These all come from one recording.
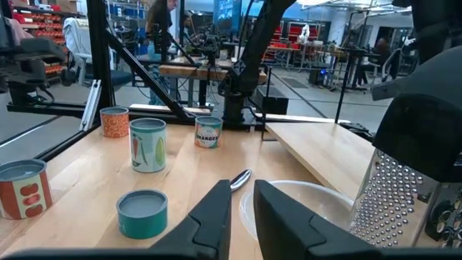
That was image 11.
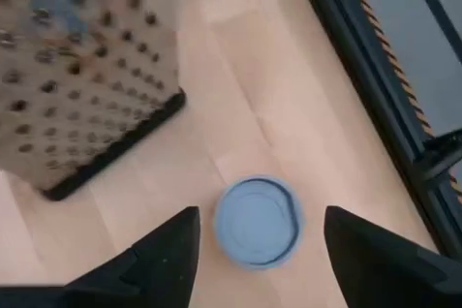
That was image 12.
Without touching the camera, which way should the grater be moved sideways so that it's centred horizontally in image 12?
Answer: right
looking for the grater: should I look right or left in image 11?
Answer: right
